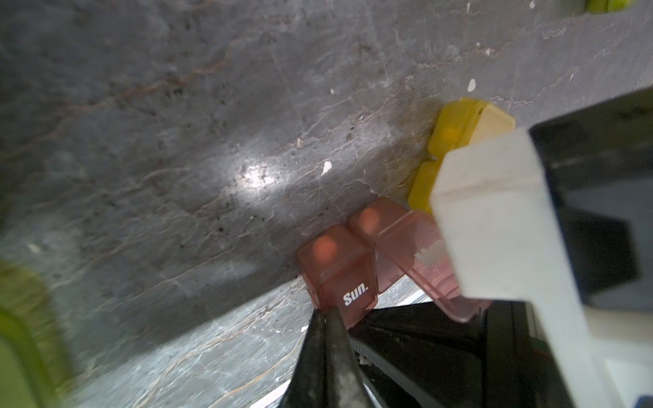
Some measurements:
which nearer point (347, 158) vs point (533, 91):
point (347, 158)
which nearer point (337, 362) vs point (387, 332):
point (337, 362)
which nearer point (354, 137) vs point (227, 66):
point (227, 66)
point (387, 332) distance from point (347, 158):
73mm
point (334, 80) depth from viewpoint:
81mm
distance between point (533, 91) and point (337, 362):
219mm
